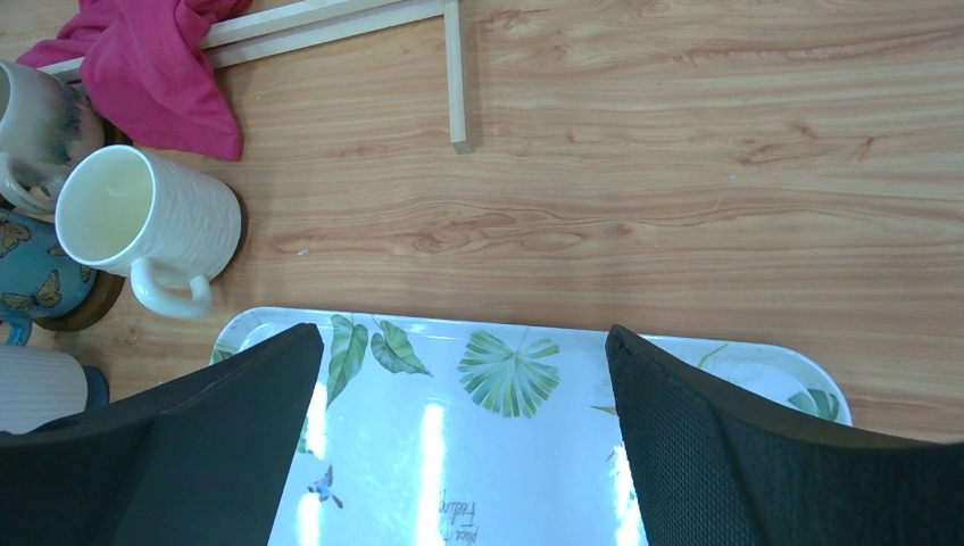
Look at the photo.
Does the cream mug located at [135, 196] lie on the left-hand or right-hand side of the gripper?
Left, no doubt.
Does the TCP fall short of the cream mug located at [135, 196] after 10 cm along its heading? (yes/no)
Yes.
